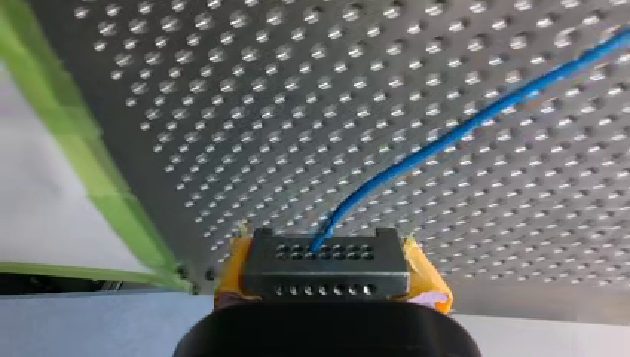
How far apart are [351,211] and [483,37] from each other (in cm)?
15.8

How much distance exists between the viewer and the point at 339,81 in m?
0.255

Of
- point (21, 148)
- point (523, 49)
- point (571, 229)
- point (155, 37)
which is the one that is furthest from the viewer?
point (21, 148)

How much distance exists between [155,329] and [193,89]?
0.333m

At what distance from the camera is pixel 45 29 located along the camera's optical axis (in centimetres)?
26.1

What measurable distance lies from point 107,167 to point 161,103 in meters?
0.092

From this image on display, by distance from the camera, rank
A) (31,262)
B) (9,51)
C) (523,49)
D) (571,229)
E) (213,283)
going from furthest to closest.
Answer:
(31,262) → (213,283) → (571,229) → (9,51) → (523,49)

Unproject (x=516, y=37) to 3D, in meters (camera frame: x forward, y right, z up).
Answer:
(0.220, 0.098, 0.075)

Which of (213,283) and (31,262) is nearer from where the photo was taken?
(213,283)

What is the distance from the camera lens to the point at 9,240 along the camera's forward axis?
18.53 inches

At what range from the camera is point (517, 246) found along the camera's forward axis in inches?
13.21

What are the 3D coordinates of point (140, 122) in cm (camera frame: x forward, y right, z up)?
(30.5, -12.0, 4.6)

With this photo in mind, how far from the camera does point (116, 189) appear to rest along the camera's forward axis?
0.366m

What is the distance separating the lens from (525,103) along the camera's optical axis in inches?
9.69

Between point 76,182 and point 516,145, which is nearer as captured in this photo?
point 516,145

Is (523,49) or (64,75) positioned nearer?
(523,49)

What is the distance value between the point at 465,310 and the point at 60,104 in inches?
14.64

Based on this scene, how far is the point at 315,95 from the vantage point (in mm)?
267

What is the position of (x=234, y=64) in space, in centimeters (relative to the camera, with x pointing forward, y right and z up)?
(25.8, -4.8, 7.3)

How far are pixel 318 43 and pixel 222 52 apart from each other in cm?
5.7

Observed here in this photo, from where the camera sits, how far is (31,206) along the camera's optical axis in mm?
411

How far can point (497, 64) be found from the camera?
0.762ft

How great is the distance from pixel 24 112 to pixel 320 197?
0.218 m
